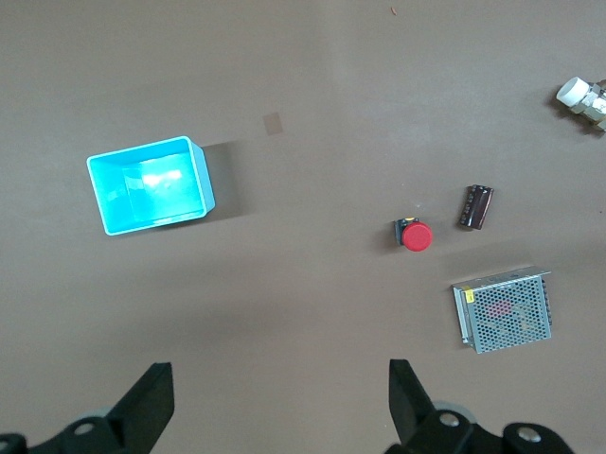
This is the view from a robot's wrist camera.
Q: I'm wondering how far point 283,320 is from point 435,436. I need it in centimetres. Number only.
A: 49.5
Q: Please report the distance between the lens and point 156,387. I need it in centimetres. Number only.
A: 13.5
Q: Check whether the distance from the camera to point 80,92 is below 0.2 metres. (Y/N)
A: N
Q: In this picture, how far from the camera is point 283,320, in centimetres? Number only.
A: 58.0
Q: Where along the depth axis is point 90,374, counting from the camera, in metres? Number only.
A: 0.603
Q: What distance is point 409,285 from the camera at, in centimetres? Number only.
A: 56.7
